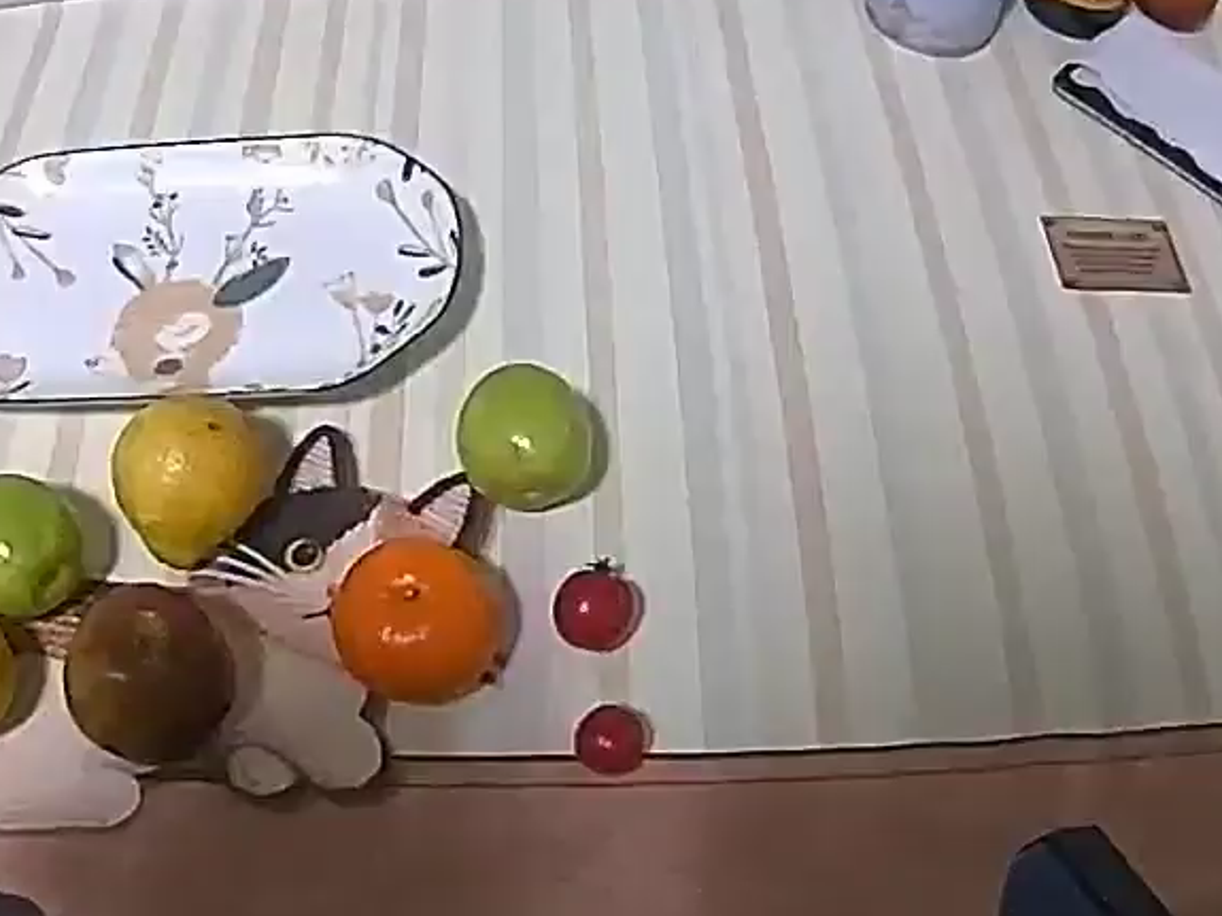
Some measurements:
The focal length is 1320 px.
How wide is the orange at (421, 613), so I know how far to open the claw? -> roughly 0.066m
Edge to edge, how wide is the brown fruit at (149, 681)? -> roughly 0.064m
What's the actual width across the green apple at (528, 430)? -> roughly 0.057m
Please tell me whether the brown fruit at (149, 681) or the flowered oval plate is farther from the camera. -> the flowered oval plate
How far off is the green apple at (528, 430) from the flowered oval plate at (245, 268)? -> roughly 0.183m
